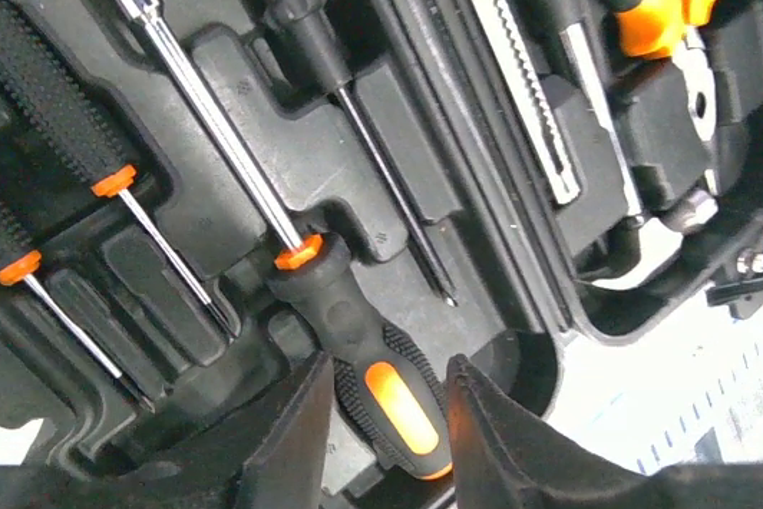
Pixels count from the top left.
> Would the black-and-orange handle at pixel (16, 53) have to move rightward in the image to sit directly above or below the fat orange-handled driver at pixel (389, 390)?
yes
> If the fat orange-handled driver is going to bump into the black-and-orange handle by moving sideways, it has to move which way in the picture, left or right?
left
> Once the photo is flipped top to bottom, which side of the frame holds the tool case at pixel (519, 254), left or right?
right
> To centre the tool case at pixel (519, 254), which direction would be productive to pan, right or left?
right
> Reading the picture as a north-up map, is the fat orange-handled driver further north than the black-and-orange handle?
no
